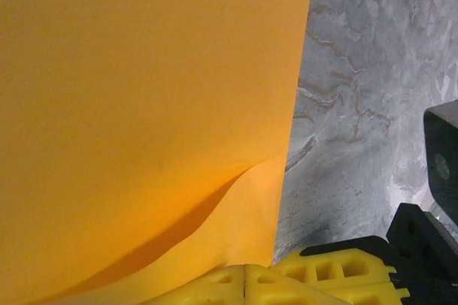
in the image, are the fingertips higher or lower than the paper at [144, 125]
The fingertips are lower in the image.

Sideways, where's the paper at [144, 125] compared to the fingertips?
Just about 24 mm left.

